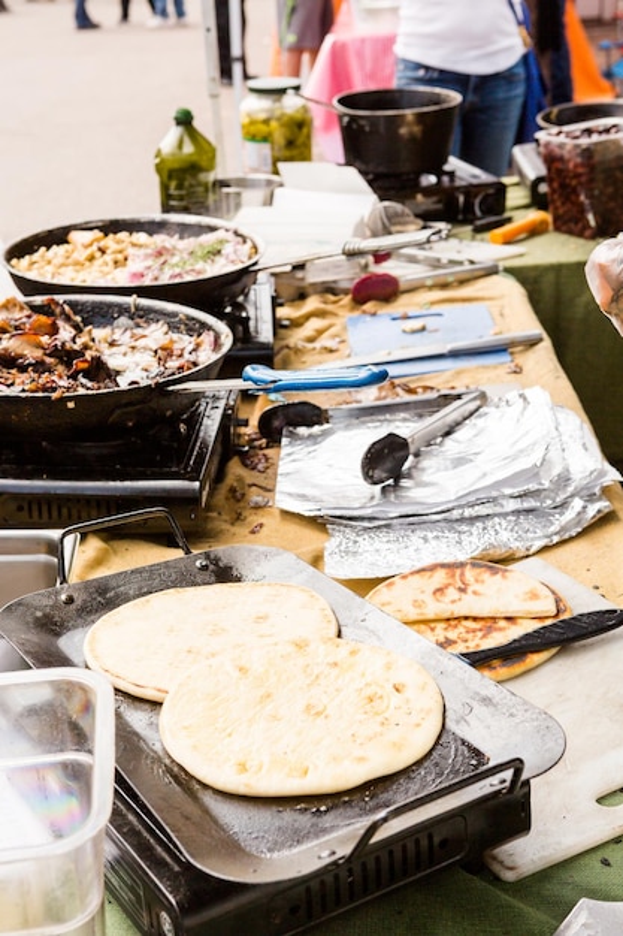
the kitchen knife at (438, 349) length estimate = 1.0 ft.
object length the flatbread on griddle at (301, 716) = 0.8 ft.
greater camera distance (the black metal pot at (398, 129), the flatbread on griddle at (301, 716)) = The black metal pot.
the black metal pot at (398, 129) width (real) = 0.6 ft.
